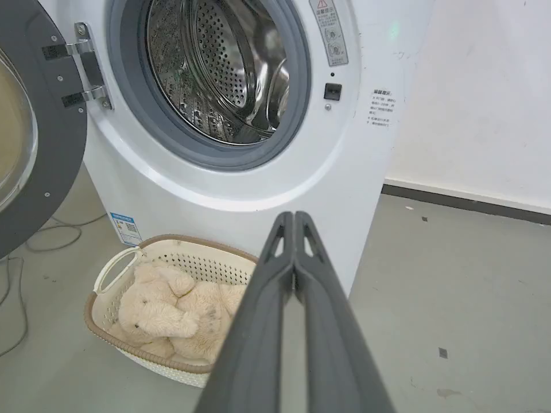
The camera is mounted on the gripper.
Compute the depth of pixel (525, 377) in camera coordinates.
53.4 centimetres.
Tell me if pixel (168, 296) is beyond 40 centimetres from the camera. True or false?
True.
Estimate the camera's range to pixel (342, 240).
52.4 centimetres.
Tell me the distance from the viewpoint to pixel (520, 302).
67.2 centimetres.
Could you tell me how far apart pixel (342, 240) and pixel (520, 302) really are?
55.9 centimetres.
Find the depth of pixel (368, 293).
70.1 centimetres.
